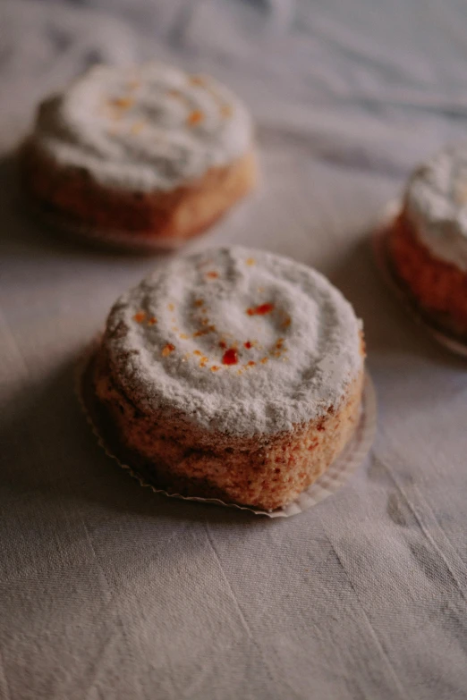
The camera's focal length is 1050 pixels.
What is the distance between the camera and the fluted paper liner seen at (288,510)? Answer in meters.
The camera is 0.297 m from the fluted paper liner seen at (288,510).
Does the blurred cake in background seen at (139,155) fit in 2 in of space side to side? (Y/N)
N.
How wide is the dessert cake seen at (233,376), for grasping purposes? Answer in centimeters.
It measures about 7.4 cm.
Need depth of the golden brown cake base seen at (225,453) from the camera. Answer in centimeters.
Its depth is about 28.3 cm.
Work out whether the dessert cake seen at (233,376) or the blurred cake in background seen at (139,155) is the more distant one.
The blurred cake in background is deeper.
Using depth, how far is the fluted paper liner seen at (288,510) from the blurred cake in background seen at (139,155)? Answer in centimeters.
~14.3 cm
